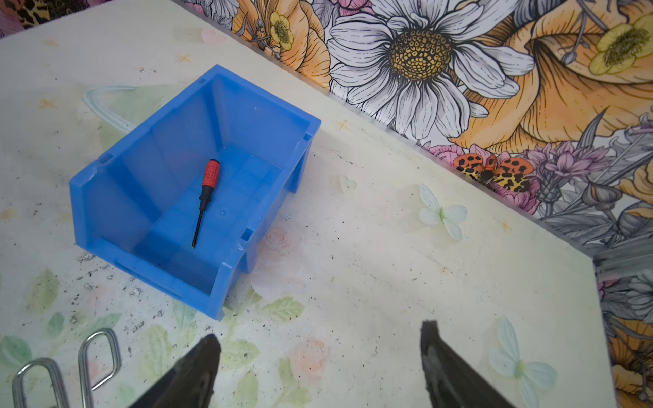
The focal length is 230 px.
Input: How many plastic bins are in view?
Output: There is one plastic bin in view.
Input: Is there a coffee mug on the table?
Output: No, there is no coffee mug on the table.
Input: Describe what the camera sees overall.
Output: An open plastic bin holding a small hand tool sits on a pale tabletop with faded leaf and butterfly prints. Bent metal loops and some small bits lie near the lower left, and a bold floral pattern with large blooms fills the upper right. Two dark, blurry gripper tips show at the bottom edge.
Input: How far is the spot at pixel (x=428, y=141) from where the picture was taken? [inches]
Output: 19.9in.
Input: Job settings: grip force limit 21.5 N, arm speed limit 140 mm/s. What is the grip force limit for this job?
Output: The grip force limit is 21.5 N.
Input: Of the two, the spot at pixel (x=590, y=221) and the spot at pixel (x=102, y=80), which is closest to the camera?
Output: The spot at pixel (x=102, y=80).
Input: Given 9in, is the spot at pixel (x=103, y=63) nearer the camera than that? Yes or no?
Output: No.
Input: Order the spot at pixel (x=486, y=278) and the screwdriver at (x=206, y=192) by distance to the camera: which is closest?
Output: The screwdriver at (x=206, y=192).
